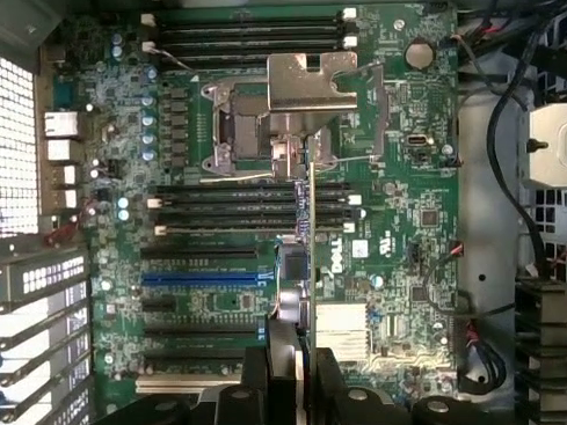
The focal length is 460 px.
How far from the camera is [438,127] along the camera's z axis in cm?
34.9

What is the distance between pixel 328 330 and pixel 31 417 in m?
0.21

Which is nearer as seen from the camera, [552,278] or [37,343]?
[37,343]

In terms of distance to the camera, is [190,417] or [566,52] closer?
[190,417]

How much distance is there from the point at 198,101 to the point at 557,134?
237 mm

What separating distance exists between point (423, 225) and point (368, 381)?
0.13 metres

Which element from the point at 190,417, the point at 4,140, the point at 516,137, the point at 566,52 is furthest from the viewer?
the point at 516,137

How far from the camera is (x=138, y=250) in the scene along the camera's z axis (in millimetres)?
347

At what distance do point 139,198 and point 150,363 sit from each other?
128mm

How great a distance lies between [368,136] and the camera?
34.8 cm

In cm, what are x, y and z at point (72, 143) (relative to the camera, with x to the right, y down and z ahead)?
(-15.3, -5.1, 32.2)

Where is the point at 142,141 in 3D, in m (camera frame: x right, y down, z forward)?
(-0.108, -0.054, 0.344)

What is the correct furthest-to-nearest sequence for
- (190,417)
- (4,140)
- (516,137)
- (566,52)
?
(516,137) → (566,52) → (4,140) → (190,417)

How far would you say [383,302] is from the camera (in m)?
0.35

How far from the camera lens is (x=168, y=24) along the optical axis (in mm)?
339

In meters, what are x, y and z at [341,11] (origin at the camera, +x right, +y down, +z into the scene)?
(0.042, -0.149, 0.342)

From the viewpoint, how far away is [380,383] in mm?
351

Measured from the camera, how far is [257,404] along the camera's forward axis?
0.10m

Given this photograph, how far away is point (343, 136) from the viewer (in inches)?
13.69

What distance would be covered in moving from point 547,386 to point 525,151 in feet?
0.47

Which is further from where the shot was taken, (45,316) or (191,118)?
(191,118)

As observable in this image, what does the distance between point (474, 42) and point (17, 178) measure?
33.2 cm

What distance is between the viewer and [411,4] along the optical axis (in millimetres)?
347
